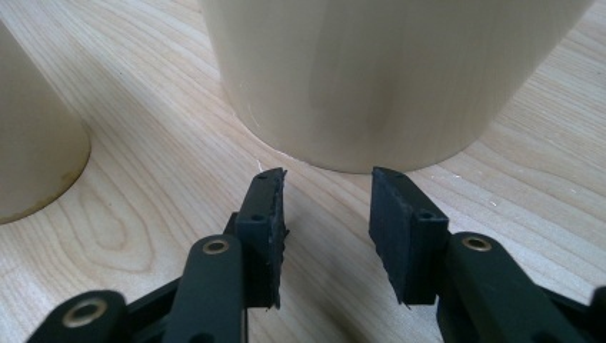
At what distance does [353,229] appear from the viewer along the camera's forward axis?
11.0 centimetres

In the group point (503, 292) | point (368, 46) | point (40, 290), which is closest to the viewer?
point (503, 292)

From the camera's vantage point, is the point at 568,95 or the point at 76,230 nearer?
the point at 76,230

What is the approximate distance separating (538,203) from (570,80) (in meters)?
0.079

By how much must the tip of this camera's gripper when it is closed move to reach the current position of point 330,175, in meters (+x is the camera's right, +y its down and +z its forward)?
(0.002, -0.005, 0.010)

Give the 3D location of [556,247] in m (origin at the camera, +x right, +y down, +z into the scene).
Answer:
(0.087, 0.026, 0.106)

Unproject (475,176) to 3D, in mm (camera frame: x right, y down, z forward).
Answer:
(68, 2, 121)

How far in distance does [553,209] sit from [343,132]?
0.084 meters

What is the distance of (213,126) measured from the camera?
0.446ft

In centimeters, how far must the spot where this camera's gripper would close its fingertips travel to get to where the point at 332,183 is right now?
0.8

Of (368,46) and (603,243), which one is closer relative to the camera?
(368,46)

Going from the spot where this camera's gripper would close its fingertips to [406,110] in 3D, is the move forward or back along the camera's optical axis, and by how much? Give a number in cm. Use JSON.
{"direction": "back", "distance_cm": 1.8}

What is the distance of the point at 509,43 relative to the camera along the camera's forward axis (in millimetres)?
81

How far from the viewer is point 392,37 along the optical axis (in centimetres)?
7.4

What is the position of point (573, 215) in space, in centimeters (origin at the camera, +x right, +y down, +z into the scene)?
(9.9, 1.6, 11.2)

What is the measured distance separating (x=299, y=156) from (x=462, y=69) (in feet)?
0.208

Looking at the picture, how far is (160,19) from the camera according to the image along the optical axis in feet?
0.587

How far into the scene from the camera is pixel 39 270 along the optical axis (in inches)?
4.04

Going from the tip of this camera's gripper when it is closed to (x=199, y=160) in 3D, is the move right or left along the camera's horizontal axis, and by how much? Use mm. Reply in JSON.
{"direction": "left", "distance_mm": 51}

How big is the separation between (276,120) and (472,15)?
0.220ft

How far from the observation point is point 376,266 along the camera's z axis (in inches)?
4.06

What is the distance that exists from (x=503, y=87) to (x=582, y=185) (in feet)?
0.187

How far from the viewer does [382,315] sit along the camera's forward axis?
0.095m

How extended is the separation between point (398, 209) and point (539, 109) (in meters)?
0.114

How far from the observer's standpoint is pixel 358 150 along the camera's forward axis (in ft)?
0.363

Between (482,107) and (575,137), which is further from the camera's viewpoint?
(575,137)

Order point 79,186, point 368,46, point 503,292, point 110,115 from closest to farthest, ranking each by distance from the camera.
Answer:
point 503,292 < point 368,46 < point 79,186 < point 110,115
